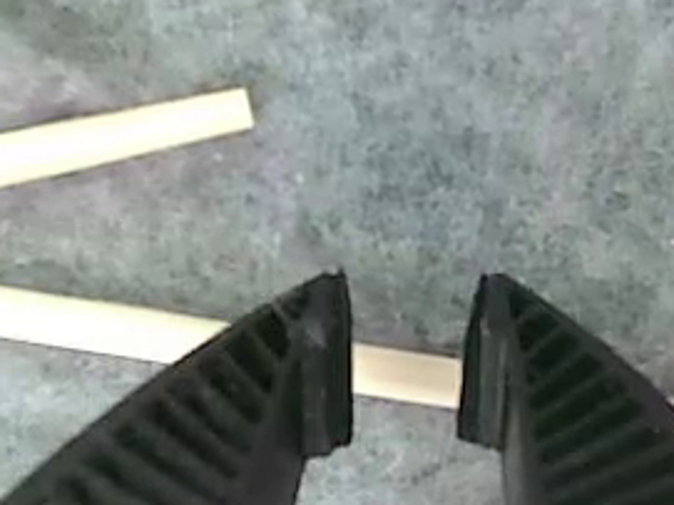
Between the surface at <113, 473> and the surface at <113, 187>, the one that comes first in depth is the surface at <113, 473>.
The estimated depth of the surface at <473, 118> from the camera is 129 mm.
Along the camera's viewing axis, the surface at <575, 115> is 129 mm out.
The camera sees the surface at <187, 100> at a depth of 124 mm.
